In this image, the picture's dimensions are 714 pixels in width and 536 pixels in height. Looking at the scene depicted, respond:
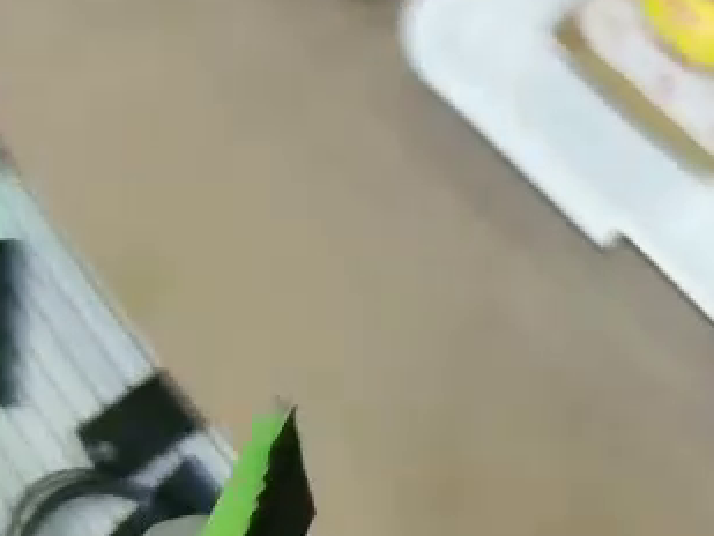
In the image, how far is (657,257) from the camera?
0.43m

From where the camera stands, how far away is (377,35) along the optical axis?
0.50 meters

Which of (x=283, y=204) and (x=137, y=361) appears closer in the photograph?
(x=283, y=204)

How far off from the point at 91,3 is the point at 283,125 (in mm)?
186

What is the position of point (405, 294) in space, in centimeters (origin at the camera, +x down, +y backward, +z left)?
(1.5, -48.1, -2.8)

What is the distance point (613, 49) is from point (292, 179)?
0.676 ft

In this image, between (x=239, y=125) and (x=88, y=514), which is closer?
(x=239, y=125)

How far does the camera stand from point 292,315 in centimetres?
49.8

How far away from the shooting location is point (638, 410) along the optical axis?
43.8cm

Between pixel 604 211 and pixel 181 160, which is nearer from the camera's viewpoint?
pixel 604 211

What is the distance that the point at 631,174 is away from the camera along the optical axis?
444mm

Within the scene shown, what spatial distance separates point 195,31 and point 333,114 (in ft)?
0.39

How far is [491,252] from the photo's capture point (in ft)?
1.54

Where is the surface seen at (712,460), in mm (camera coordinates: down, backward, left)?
(110, -424, -192)

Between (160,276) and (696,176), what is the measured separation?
331 mm

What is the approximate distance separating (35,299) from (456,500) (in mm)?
445

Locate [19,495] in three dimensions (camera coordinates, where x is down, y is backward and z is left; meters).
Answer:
(0.207, -0.702, 0.310)

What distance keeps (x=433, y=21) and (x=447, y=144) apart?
0.237 feet

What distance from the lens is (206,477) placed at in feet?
2.13

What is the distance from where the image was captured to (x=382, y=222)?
489 mm

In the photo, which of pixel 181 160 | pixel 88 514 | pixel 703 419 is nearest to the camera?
pixel 703 419

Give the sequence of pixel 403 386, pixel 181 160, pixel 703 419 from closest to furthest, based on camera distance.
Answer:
pixel 703 419, pixel 403 386, pixel 181 160

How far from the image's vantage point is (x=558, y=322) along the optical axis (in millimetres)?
456
